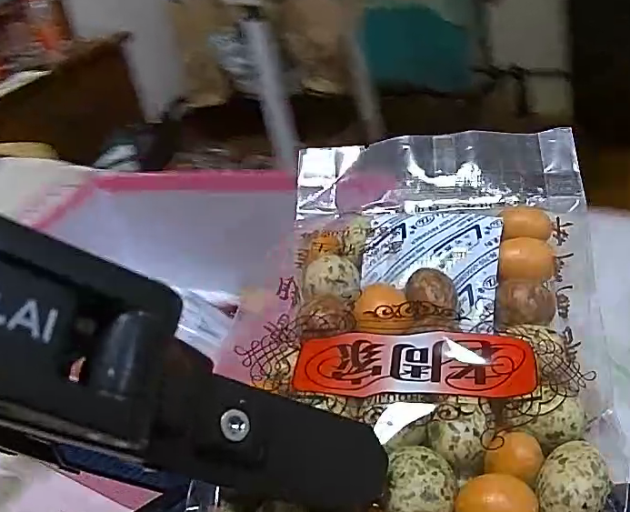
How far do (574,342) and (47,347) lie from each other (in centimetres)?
10.8

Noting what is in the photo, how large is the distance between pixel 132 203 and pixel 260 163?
123.1 centimetres

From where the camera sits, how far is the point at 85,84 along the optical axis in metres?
1.443

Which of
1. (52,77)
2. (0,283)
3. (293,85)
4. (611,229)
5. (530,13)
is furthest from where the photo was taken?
(293,85)

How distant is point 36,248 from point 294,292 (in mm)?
100

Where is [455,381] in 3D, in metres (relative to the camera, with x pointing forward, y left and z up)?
(0.138, -0.029, -0.026)

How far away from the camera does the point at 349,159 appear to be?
208 millimetres

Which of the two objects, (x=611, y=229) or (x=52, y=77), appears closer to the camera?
(x=611, y=229)

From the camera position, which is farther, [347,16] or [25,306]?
[347,16]

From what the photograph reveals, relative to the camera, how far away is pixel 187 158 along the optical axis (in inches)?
74.08

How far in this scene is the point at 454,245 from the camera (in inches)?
6.77

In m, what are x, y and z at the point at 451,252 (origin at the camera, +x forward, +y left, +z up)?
(0.170, -0.034, 0.001)

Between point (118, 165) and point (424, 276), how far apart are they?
1292mm

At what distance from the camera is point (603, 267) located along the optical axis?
433 mm

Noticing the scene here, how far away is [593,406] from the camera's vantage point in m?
0.126

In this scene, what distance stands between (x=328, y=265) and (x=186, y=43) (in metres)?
1.961

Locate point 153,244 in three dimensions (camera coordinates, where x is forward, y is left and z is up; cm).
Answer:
(59.1, 14.3, 1.2)

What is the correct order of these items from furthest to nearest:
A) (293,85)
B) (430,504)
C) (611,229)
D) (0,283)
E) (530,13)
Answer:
(293,85)
(530,13)
(611,229)
(430,504)
(0,283)

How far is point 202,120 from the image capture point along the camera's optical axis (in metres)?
2.113

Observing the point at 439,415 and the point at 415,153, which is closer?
the point at 439,415

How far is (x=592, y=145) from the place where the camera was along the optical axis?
5.204ft

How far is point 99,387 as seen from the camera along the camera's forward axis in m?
0.083

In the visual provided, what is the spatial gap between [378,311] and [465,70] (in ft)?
5.357
